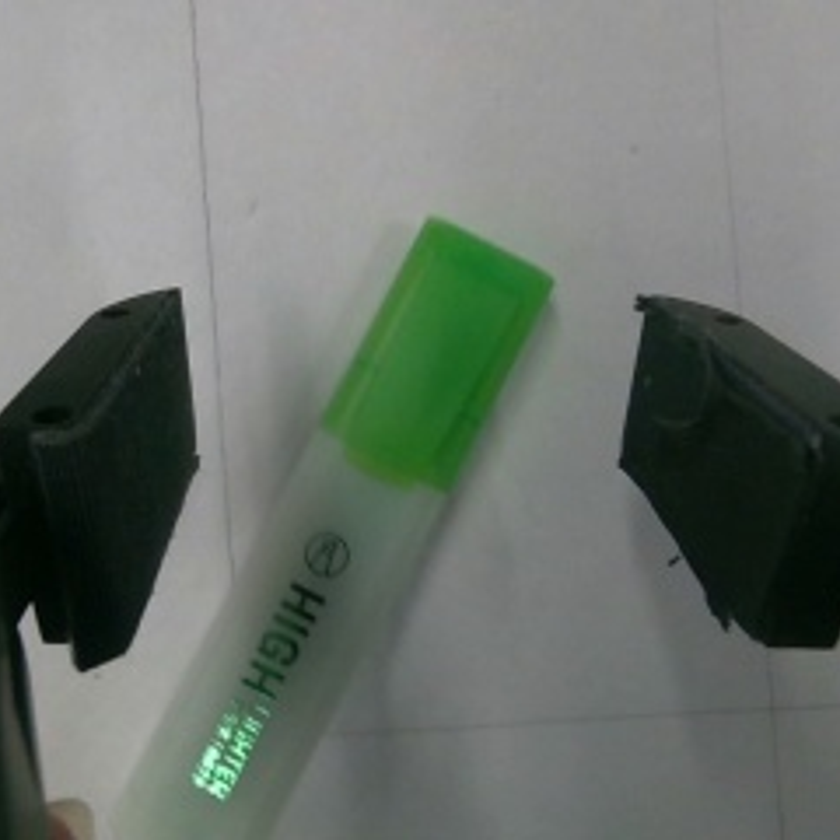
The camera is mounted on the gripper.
Q: Looking at this photo, what's the depth of the green-capped highlighter?
A: Its depth is about 12.3 centimeters.
Q: Actual length of the green cap, please.
A: It comes to about 4.1 centimeters.
Q: Not the length, the width: how wide is the green cap?
A: Probably around 2.2 centimeters.
